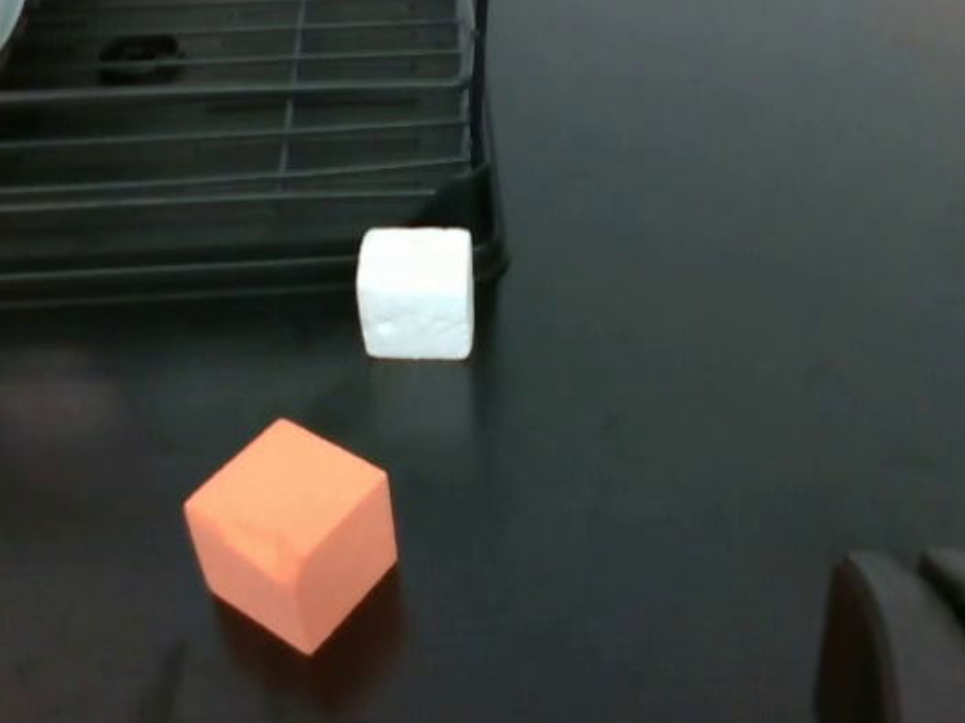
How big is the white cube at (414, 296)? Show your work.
Physical size ~ 4.4 cm
Edge pixels: (414, 227), (414, 359)
Size in pixels = 359 - 227 = 132 px
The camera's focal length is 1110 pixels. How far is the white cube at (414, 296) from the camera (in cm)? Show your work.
Distance from the camera = focal length * physical size / size in pixels = 1110 * 4.4 / 132 = 37.0 cm
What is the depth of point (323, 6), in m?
0.556
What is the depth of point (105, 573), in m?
0.308
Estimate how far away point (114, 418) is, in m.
0.352
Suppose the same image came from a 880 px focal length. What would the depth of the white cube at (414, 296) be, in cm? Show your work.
Distance from the camera = focal length * physical size / size in pixels = 880 * 4.4 / 132 = 29.3 cm
